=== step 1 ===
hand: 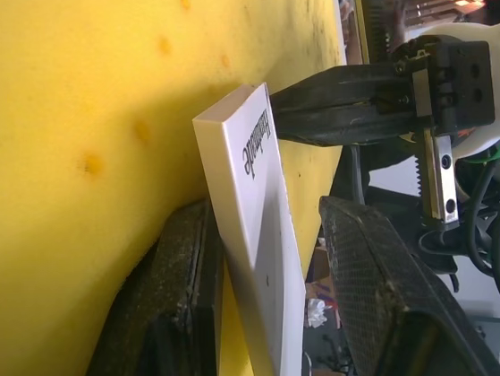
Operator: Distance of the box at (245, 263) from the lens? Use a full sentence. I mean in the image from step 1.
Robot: Along the camera's viewing axis, the box at (245, 263) is 7.3 cm out.
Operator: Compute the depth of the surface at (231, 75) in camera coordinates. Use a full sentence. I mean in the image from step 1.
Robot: Seen from the camera, the surface at (231, 75) lies at a depth of 11.7 cm.
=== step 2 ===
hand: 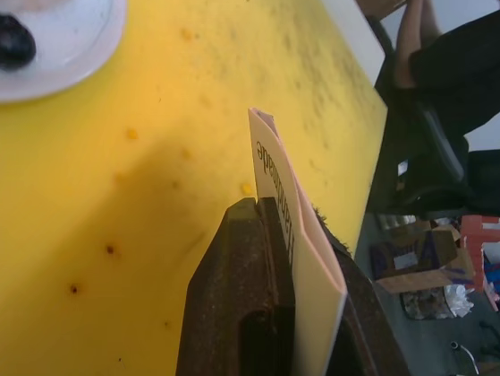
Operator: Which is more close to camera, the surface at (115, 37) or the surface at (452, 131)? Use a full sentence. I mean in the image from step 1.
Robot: Of the surface at (452, 131) and the surface at (115, 37), the one nearer the lens is the surface at (115, 37).
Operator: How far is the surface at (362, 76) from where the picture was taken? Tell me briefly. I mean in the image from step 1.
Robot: The depth of the surface at (362, 76) is 14.1 cm.
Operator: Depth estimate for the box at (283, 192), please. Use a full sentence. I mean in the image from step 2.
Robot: The camera is separated from the box at (283, 192) by 7.7 cm.
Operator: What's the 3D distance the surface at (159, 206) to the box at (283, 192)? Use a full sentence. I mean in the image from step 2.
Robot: The real-world distance between the surface at (159, 206) and the box at (283, 192) is approximately 5.4 cm.
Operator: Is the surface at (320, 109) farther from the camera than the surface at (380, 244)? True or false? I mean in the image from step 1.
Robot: True.
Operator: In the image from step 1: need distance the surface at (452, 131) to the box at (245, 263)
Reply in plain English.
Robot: Straight-line distance, the surface at (452, 131) to the box at (245, 263): 11.6 cm.
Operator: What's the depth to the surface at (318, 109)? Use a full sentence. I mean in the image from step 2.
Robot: From the lens, the surface at (318, 109) is about 24.0 cm away.
